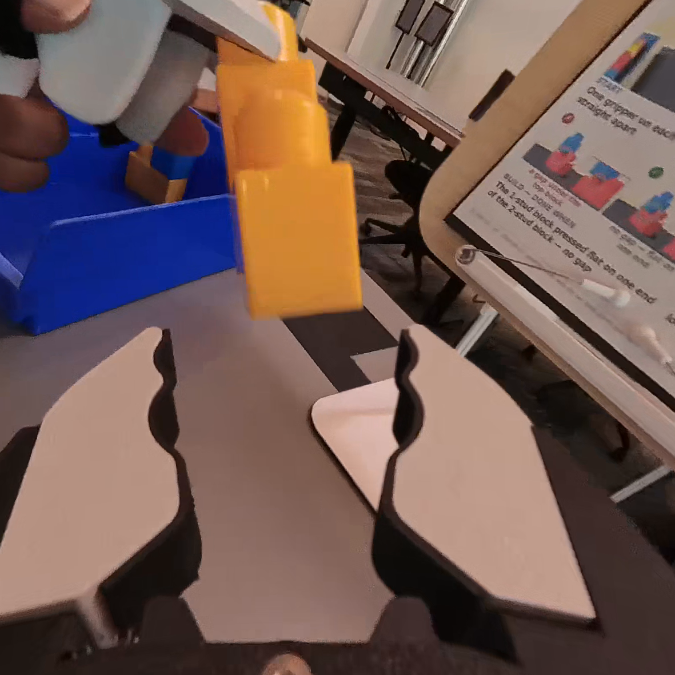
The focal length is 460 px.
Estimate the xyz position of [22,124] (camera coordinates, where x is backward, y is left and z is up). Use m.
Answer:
(-0.159, 0.116, 0.077)

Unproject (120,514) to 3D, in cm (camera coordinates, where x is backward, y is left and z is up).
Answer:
(-6.8, 3.4, -2.8)

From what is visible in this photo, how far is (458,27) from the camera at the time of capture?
4830mm

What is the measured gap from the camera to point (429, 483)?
79 millimetres

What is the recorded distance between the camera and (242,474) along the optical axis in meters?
0.309

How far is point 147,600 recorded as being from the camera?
6.5cm

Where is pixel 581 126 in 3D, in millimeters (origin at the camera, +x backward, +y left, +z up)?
(-317, -150, 131)

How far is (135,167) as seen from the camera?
508mm

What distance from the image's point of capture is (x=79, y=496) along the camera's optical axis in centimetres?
6.9

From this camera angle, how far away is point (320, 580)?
279 millimetres

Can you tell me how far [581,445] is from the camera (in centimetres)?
205.7

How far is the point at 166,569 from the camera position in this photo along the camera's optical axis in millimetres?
66
